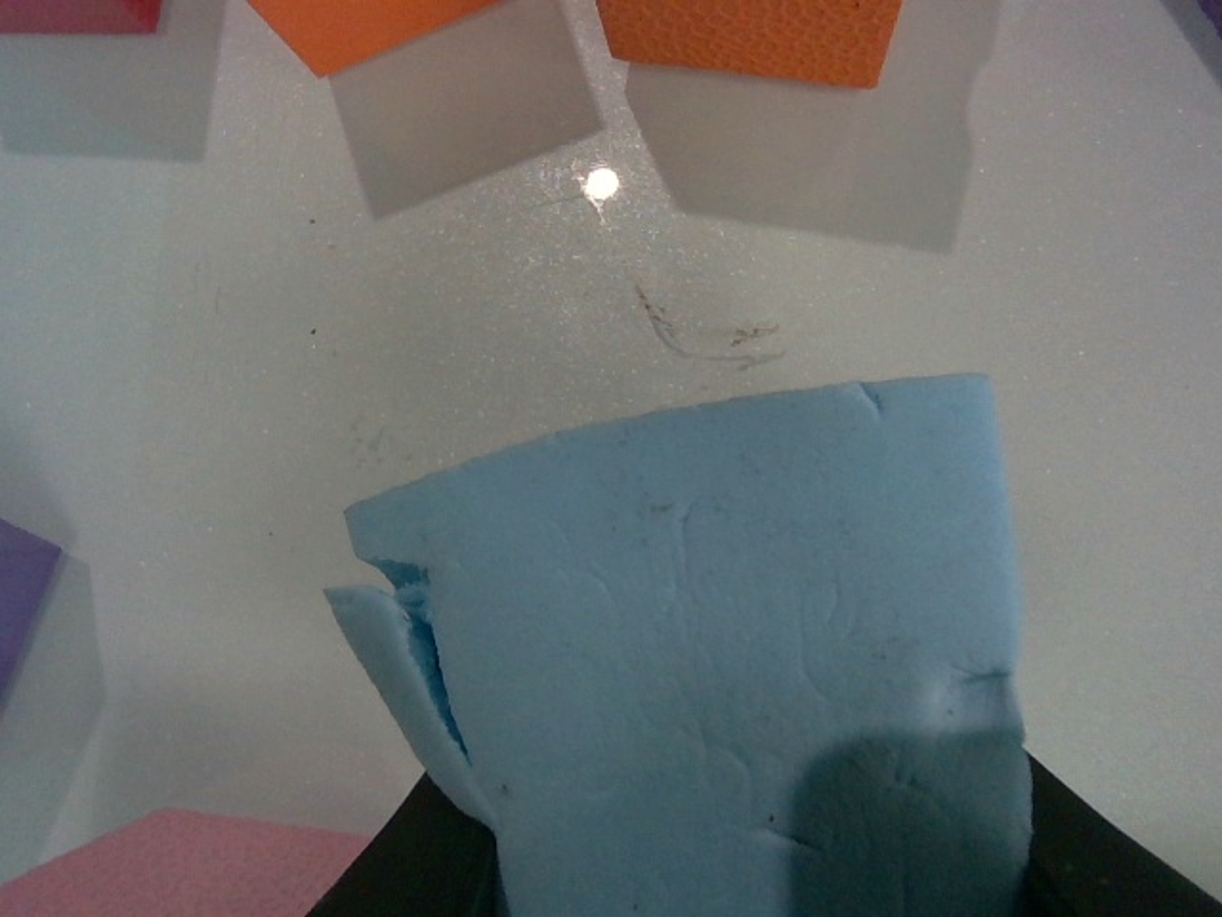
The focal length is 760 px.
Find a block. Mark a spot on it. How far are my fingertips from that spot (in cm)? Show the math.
Where the fingertips would meet: pixel (671, 638), depth: about 10.0 cm
Block: pixel (697, 648), depth: about 6.4 cm
Ahead = object depth - fingertip depth = 6.4 - 10.0 = -3.6 cm
Right of the fingertips: about -0.1 cm
Down from the fingertips: about -0.7 cm
Total distance = sqrt(ahead^2 + right^2 + down^2) = sqrt((-3.6)^2 + (-0.1)^2 + (-0.7)^2) = 3.7 cm
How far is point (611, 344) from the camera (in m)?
0.17
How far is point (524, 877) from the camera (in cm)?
6.6
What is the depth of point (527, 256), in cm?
18.0
